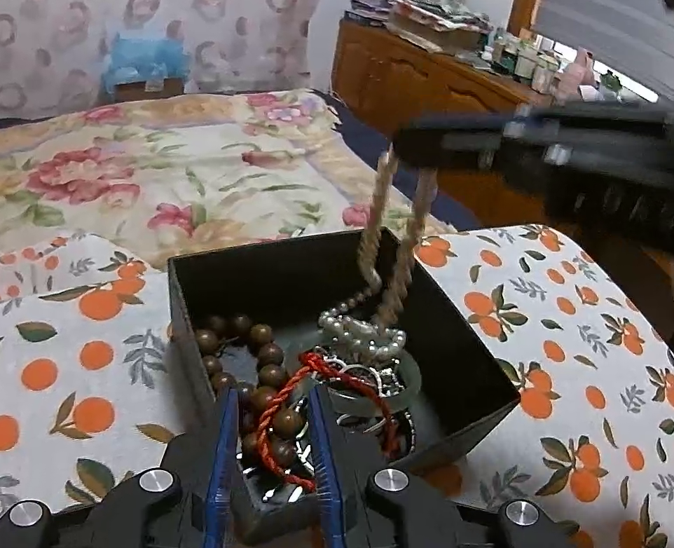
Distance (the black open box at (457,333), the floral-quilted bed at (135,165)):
91.7 cm.
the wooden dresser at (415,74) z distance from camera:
167.5 cm.
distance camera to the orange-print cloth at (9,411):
16.4 cm.
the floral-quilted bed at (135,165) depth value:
90.6 cm.
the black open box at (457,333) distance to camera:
21.2 cm.
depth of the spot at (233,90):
190.7 cm.
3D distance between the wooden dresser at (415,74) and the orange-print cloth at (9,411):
183.9 cm.
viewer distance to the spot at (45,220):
69.2 cm.
